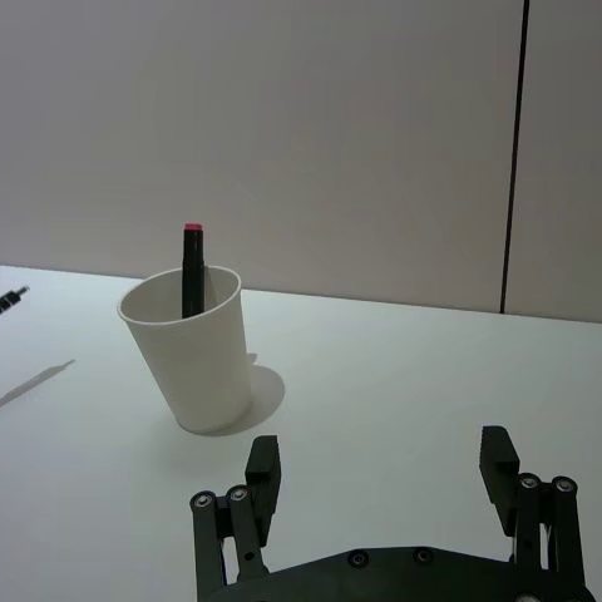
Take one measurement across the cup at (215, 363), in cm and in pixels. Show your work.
Physical size ~ 13.2 cm
Endpoints: (166, 271), (242, 414)
Apparent size = sqrt((242 - 166)**2 + (414 - 271)**2) = 162 px
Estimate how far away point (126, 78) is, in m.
0.506
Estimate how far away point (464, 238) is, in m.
0.500
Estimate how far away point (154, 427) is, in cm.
41.1
